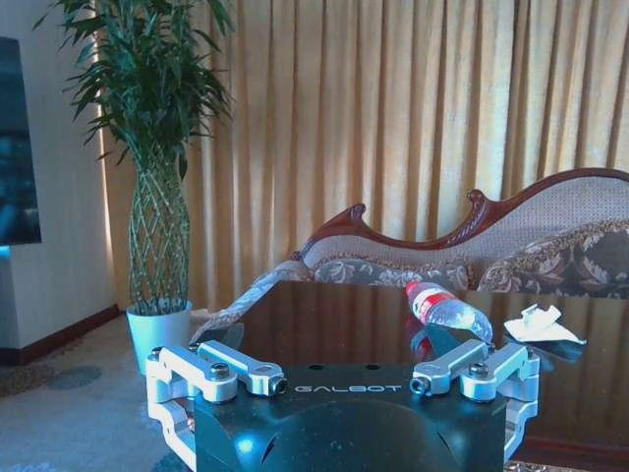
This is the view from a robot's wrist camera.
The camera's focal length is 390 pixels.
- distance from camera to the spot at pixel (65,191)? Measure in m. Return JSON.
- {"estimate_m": 2.37}
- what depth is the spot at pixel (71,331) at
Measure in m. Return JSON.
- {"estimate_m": 2.43}
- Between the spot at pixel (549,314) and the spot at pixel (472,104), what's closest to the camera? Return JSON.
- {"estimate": "spot at pixel (549,314)"}
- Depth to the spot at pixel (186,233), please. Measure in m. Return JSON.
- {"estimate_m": 2.07}
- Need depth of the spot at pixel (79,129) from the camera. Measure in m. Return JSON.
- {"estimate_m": 2.46}
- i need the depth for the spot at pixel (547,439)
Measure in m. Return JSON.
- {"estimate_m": 0.35}
